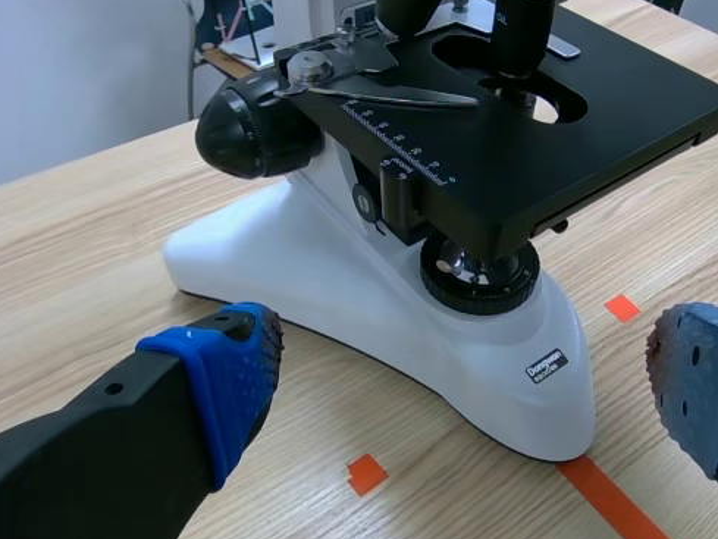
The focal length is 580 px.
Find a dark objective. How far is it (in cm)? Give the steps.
Pixel: (526, 16)
Edge pixels: (494, 18), (552, 28)
Size in the image = √((552 - 494)² + (28 - 18)²) = 59 px
Physical size ≈ 2.3 cm
Distance = focal length · physical size / size in the image = 580 · 2.3 / 59 = 22.6 cm
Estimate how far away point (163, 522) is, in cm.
9.2
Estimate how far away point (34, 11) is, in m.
1.046
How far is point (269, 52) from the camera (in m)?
1.156
